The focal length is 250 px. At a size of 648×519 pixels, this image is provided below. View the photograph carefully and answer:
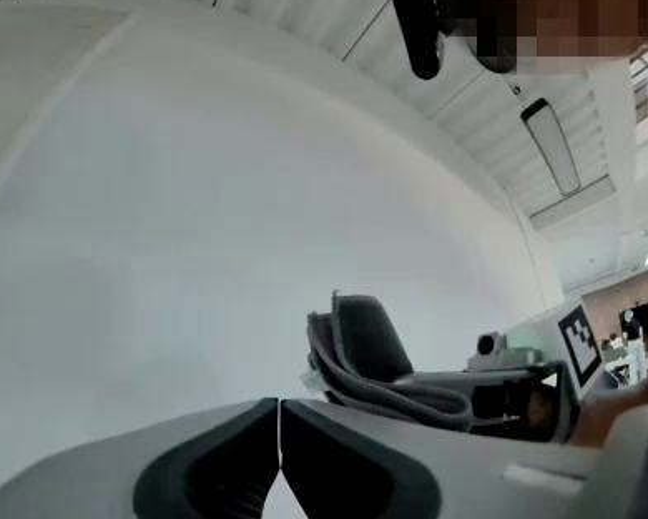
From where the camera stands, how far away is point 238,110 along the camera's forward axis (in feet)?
2.001

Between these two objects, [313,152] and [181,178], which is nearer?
[181,178]

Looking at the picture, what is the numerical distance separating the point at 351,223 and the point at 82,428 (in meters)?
0.708

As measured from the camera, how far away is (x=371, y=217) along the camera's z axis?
74.1cm

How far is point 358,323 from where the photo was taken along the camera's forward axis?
163mm

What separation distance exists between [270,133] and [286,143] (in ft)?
0.173

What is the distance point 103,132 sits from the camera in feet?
1.226

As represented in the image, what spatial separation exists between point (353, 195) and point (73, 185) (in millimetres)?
675

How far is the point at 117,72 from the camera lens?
43.6 centimetres

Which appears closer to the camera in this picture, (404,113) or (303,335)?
(303,335)

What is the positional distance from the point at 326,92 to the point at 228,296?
92.3 centimetres

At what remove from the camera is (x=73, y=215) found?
298mm

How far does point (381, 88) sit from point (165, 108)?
51.18 inches

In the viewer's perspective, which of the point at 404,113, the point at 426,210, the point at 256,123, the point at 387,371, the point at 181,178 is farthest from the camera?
the point at 404,113

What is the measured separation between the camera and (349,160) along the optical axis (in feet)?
2.624

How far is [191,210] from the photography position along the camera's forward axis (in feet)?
1.422

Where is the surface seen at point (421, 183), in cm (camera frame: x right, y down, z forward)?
(41.8, -32.3, 105.3)

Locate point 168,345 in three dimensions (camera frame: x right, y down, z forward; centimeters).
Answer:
(-24.0, 13.4, 33.0)

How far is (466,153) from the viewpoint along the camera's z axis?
1891 millimetres

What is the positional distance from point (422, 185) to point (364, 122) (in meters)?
0.357

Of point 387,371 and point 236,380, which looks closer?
point 387,371

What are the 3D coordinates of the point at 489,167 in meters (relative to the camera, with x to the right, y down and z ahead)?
(1.521, -0.842, 2.104)

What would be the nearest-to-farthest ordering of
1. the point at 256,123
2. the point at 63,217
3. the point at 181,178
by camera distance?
1. the point at 63,217
2. the point at 181,178
3. the point at 256,123
